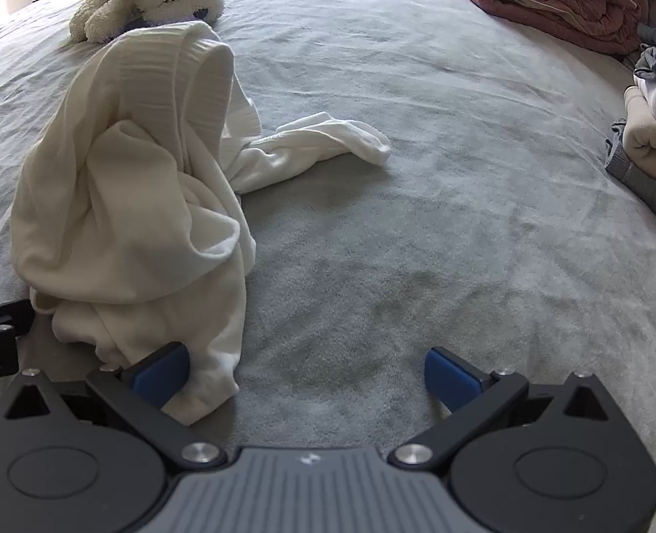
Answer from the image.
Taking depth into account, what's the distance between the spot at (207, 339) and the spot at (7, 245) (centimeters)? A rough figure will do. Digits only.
16
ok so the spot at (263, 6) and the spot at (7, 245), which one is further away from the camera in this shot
spot at (263, 6)
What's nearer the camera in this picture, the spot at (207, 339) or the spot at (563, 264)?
spot at (207, 339)
